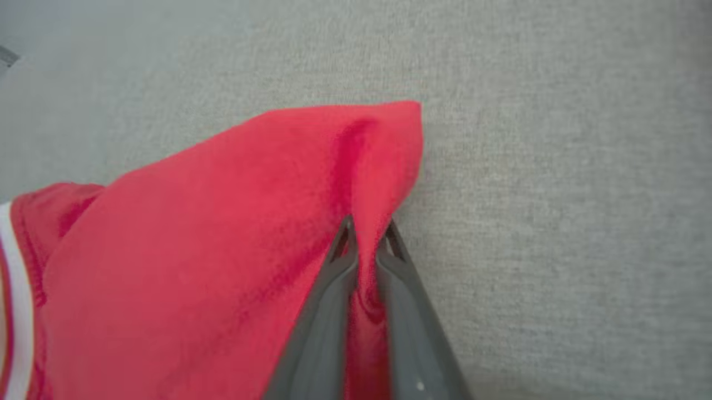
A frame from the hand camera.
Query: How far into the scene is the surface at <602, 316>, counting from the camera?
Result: The depth is 90 millimetres.
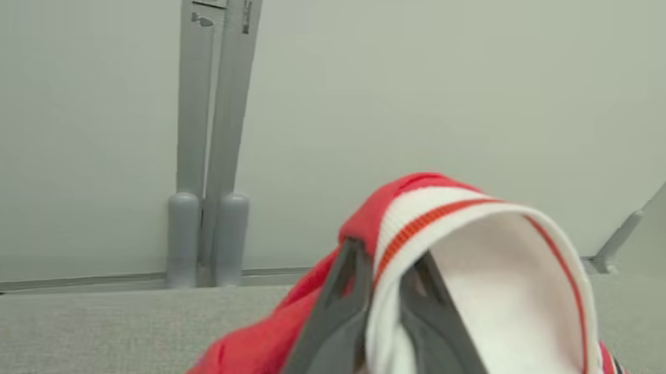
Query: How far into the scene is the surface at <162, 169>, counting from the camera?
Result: The depth is 584 millimetres.
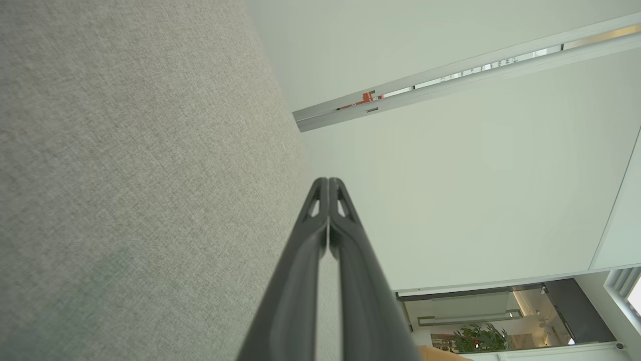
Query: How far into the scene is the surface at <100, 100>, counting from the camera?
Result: The depth is 135 millimetres.
